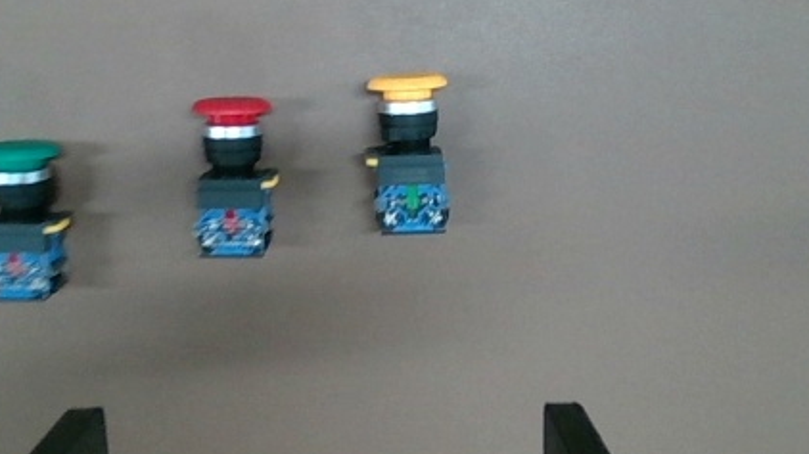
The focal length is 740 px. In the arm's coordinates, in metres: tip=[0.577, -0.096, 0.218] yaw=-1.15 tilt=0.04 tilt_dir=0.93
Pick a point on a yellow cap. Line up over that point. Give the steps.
Yellow cap: pixel (418, 87)
Going straight down, the gripper lands at: (359, 226)
Gap right in the picture ≈ 0.032 m
Gap up in the picture ≈ 0.073 m
Picture right, in the arm's axes = (cos(yaw), sin(yaw)) = (cos(-1.15), sin(-1.15)) = (0.408, -0.913)
Picture up, in the arm's axes = (-sin(yaw), cos(yaw)) = (0.913, 0.408)
Move = gap right × picture right + gap up × picture up = 0.032 × (0.408, -0.913) + 0.073 × (0.913, 0.408) = (0.080, 0.001) m
Goal = tip + move = (0.577, -0.096) + (0.080, 0.001) = (0.657, -0.095) m
Length of the move = √(0.080² + 0.001²) = 0.080 m
Lined up already (within 0.02 m)? 0.080 ≥ 0.02, so no
